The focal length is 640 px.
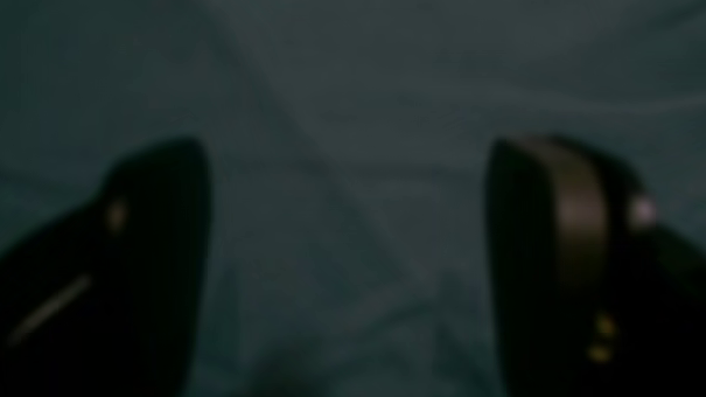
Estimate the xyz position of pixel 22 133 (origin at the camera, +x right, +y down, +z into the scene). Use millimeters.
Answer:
(-76, -15, 150)

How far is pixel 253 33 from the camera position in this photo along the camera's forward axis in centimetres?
15.0

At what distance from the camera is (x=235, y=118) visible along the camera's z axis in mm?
154

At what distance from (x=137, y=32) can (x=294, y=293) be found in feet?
0.238

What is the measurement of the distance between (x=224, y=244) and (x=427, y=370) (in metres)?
0.064

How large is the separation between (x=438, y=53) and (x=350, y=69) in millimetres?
21

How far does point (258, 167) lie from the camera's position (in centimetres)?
15.6

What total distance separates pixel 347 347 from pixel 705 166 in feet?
0.348

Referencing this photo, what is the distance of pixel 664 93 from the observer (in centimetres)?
16.1

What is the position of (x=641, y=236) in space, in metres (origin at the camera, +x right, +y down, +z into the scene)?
(0.034, 0.005, 0.074)

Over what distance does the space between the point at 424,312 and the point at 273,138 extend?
0.060 m

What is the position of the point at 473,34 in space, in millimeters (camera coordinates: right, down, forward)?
(29, -39, 155)

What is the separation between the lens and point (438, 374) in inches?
6.71

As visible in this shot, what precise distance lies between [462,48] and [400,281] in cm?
6.0

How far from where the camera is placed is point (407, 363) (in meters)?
0.169

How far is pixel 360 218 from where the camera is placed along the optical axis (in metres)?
0.161

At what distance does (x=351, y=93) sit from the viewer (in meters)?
0.155

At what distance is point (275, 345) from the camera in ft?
0.542
